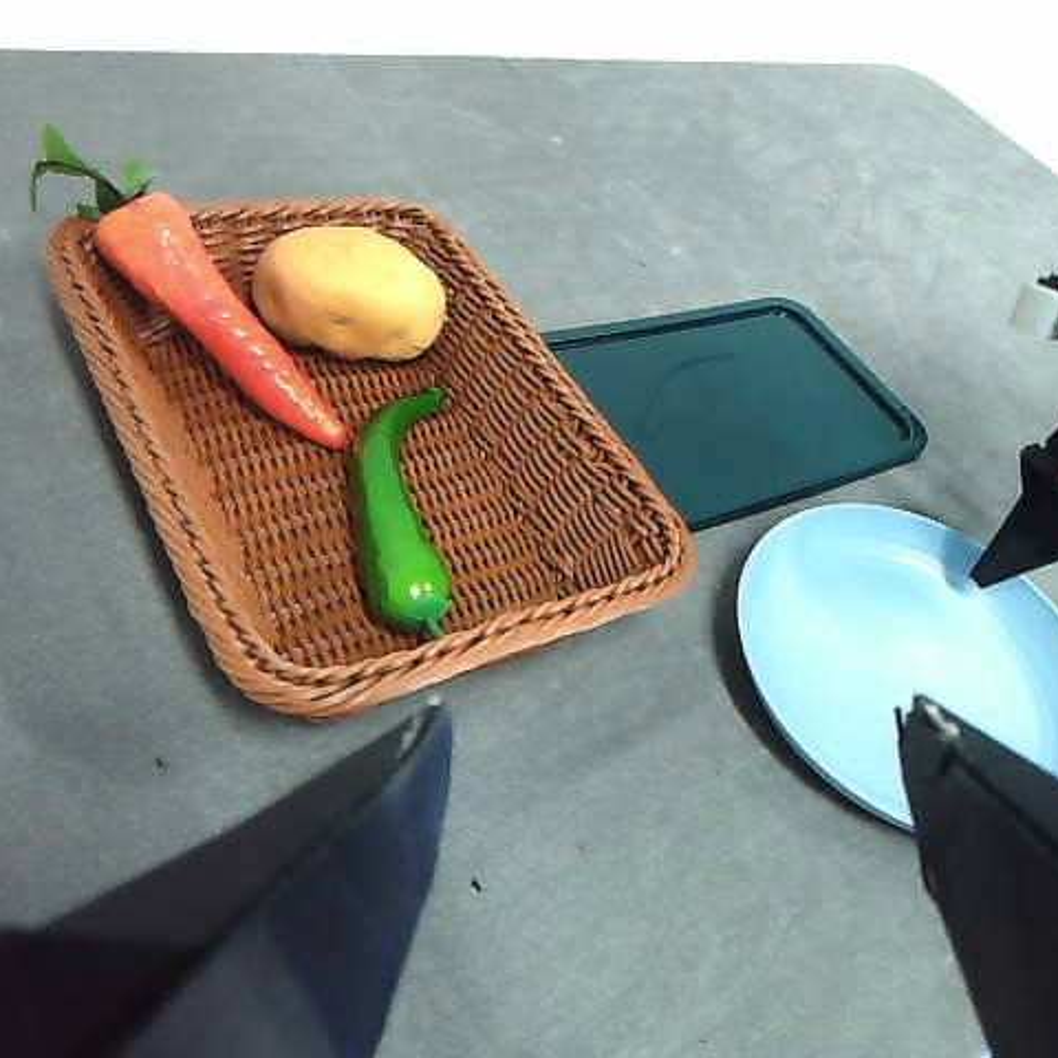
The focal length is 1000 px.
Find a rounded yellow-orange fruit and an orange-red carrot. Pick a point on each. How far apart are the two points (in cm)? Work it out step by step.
Rounded yellow-orange fruit: pixel (351, 289), depth ≈ 48.5 cm
Orange-red carrot: pixel (212, 316), depth ≈ 45.2 cm
Difference across the image ≈ 5.5 cm
Depth difference = 48.5 - 45.2 = 3.3 cm
Straight-line distance = sqrt(difference across the image^2 + depth difference^2) = sqrt(5.5^2 + 3.3^2) = 6.4 cm
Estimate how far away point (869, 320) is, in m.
0.746
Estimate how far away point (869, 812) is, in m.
0.449
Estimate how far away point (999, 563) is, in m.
0.537
